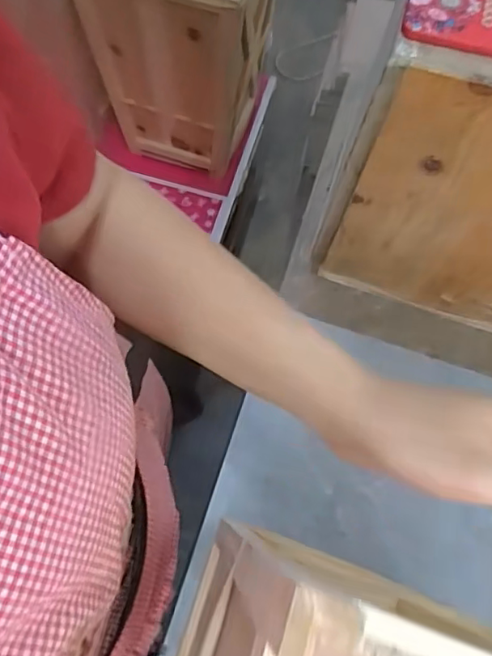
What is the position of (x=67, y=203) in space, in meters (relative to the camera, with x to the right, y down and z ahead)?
(-0.099, -0.070, 0.300)

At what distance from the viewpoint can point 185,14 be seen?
712 mm

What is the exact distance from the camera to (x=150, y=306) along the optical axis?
351mm

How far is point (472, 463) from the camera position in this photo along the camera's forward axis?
0.268m

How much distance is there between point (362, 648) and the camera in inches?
9.57

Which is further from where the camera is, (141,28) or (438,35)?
(141,28)

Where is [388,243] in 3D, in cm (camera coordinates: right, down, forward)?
(15.6, -9.9, 64.5)

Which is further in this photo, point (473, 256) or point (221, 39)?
point (221, 39)

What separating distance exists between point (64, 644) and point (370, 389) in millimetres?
177

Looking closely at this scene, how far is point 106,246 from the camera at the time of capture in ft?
1.119

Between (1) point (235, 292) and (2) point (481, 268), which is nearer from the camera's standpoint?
(1) point (235, 292)

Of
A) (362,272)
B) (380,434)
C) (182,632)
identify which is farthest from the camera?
(362,272)

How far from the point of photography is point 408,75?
0.431 meters

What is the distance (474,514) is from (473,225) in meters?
0.324

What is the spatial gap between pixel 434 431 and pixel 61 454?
170mm

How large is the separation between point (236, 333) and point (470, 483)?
5.50 inches

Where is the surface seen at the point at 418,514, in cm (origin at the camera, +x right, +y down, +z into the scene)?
(18.8, 20.2, 67.4)

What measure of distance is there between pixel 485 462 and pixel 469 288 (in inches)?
17.89

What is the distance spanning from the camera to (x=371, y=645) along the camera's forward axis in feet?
0.794

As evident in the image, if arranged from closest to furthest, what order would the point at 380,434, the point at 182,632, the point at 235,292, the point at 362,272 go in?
the point at 380,434, the point at 235,292, the point at 182,632, the point at 362,272

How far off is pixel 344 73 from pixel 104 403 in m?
0.906

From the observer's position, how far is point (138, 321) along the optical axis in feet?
1.171

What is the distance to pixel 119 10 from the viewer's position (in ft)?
2.406
